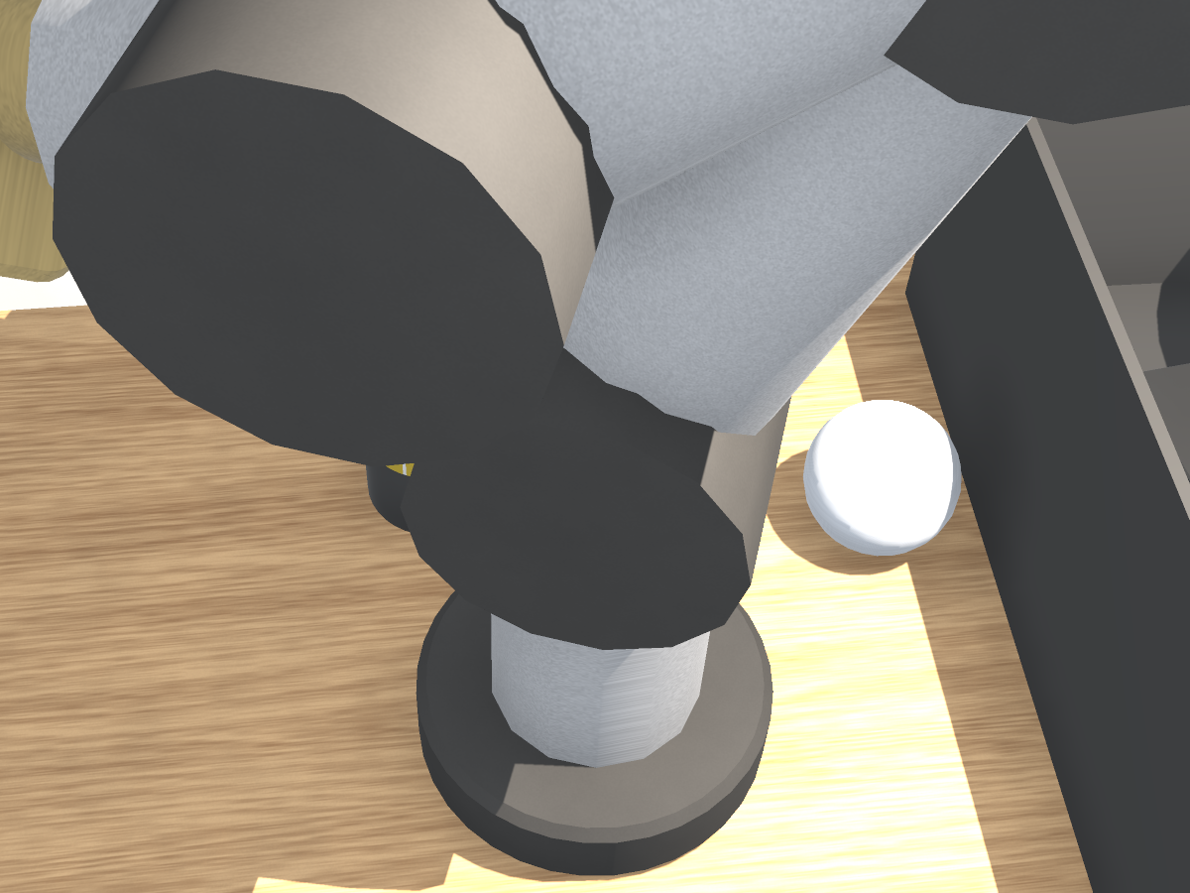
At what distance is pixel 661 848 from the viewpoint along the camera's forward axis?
2.069 feet

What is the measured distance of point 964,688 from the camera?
70.1cm

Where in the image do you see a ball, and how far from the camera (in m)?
[882,477], 0.694 m

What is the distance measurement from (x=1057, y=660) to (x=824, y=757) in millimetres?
99

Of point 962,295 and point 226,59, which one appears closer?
point 226,59

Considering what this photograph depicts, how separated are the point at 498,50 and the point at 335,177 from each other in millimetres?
40

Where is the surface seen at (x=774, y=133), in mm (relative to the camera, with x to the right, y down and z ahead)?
(42, -72, 393)

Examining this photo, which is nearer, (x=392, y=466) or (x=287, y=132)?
(x=287, y=132)

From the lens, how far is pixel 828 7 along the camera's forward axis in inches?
12.95

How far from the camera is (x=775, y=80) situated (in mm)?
340

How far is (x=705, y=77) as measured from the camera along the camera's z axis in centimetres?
33.4

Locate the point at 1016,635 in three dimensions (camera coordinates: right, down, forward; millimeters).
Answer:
(177, 79, 713)

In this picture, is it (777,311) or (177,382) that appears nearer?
(177,382)

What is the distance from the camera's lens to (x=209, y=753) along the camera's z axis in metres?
0.67

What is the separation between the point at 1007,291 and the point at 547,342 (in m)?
0.41

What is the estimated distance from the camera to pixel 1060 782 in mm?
672

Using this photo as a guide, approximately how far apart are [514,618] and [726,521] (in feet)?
0.31

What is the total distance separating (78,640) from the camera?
0.70 metres
